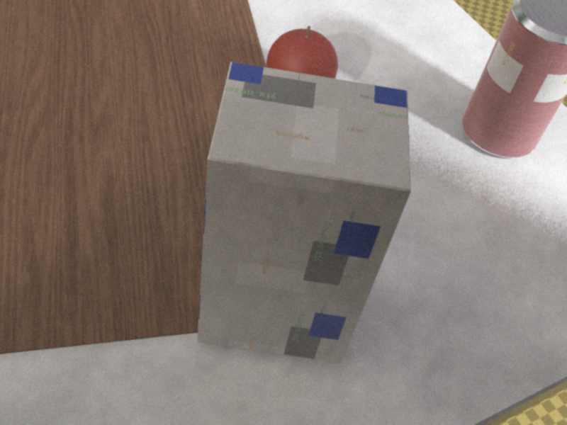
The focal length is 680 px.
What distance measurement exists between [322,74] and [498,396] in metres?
0.275

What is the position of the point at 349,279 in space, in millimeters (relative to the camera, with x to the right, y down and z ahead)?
(35, 35, 355)

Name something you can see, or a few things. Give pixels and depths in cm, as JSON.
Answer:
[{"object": "box", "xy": [299, 209], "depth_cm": 31.7}]

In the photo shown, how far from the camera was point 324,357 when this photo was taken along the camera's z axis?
1.382 ft

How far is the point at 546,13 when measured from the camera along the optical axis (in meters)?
0.491

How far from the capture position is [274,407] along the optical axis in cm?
40.4

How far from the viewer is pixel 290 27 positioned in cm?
64.7

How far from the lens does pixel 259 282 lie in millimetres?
366

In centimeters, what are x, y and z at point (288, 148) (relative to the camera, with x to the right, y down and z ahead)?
(0.2, -2.9, 30.7)

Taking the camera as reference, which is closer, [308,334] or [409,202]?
[308,334]

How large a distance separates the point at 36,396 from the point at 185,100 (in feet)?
0.883

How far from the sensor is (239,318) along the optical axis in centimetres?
39.6

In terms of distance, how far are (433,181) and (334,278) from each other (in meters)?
0.214

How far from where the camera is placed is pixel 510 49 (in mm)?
501

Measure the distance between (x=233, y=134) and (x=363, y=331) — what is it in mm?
192

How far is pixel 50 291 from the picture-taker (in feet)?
1.421

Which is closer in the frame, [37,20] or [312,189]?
[312,189]

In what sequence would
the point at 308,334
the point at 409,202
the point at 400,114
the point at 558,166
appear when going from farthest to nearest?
the point at 558,166 > the point at 409,202 > the point at 308,334 > the point at 400,114
